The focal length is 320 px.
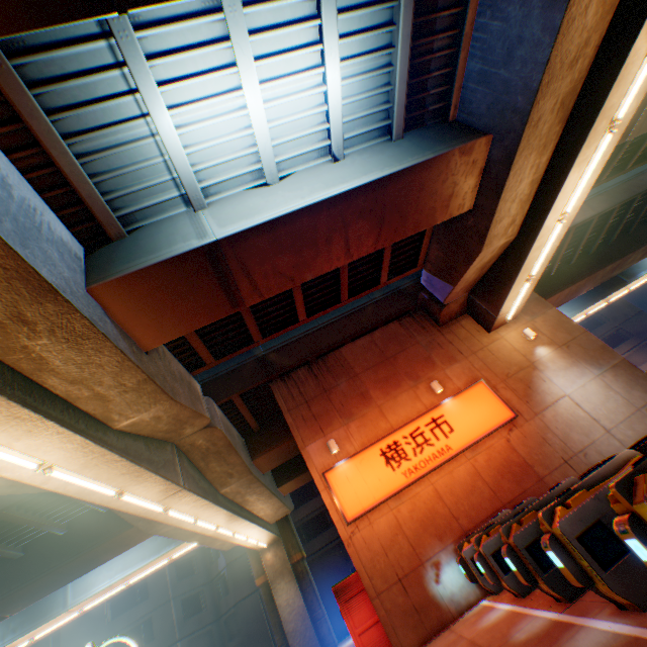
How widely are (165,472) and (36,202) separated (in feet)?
23.7

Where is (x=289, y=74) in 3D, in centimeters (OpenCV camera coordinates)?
(-69, -505, 655)

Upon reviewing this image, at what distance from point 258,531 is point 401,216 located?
17839mm

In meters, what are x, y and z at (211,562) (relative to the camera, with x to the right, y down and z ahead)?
(-11.00, 23.55, 31.86)

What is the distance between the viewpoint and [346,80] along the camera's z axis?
7051mm

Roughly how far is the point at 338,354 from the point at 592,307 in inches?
934

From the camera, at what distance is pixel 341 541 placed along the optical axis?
3050 centimetres

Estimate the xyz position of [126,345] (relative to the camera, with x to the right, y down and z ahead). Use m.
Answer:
(-3.99, 0.44, 6.56)

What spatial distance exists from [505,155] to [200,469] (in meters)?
13.8

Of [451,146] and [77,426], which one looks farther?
[451,146]

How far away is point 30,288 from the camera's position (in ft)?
15.5

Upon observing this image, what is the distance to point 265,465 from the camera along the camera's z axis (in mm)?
15719

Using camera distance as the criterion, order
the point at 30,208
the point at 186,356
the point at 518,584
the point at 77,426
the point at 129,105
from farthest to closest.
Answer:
the point at 186,356 > the point at 518,584 > the point at 77,426 > the point at 129,105 > the point at 30,208

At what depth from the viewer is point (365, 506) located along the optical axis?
32.4 feet

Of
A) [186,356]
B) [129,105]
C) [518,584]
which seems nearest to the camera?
[129,105]

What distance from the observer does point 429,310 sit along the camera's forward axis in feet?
46.2

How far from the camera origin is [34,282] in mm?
4688

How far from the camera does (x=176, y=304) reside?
7.09 metres

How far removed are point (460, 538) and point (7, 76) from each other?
13711 millimetres

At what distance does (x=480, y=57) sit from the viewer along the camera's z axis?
7.42 meters

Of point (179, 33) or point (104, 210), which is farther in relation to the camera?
point (104, 210)

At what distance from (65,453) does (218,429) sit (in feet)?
17.4

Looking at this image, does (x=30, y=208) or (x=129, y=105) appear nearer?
(x=30, y=208)
